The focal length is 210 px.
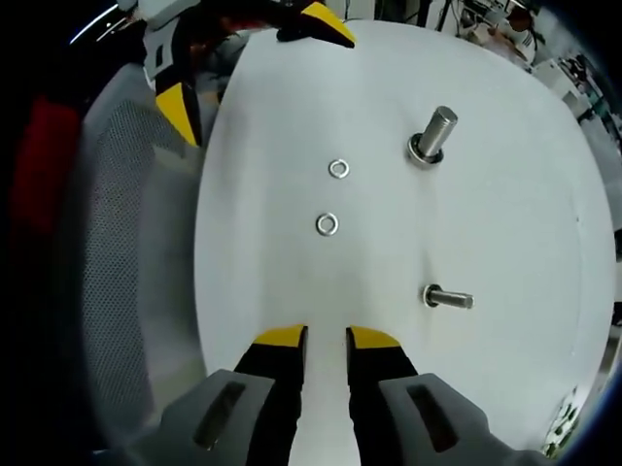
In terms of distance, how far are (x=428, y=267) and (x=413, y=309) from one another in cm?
3.7

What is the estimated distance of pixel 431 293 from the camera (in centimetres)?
14.2

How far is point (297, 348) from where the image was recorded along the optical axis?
0.080 meters

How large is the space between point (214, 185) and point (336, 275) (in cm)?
15.4

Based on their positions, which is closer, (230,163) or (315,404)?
(315,404)

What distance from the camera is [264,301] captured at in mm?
167

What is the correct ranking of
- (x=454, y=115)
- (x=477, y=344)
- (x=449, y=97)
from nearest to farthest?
(x=454, y=115) < (x=477, y=344) < (x=449, y=97)

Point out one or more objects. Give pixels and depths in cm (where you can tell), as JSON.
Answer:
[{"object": "large bolt", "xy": [434, 132], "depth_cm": 12.8}, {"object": "small upright bolt", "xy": [449, 298], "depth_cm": 11.5}, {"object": "grey mesh chair", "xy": [127, 244]}]

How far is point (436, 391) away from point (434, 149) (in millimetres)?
173

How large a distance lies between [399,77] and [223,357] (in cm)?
39.3

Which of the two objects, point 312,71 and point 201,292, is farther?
point 312,71

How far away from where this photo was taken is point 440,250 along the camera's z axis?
0.158 m

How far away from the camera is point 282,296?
16.6cm

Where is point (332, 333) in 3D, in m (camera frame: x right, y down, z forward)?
(0.012, 0.079, 0.156)

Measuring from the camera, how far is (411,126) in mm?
182

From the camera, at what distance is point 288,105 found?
0.204 m

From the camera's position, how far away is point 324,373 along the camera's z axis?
15.0 cm

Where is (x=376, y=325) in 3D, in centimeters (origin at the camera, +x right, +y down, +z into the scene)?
(4.8, 7.2, 15.3)
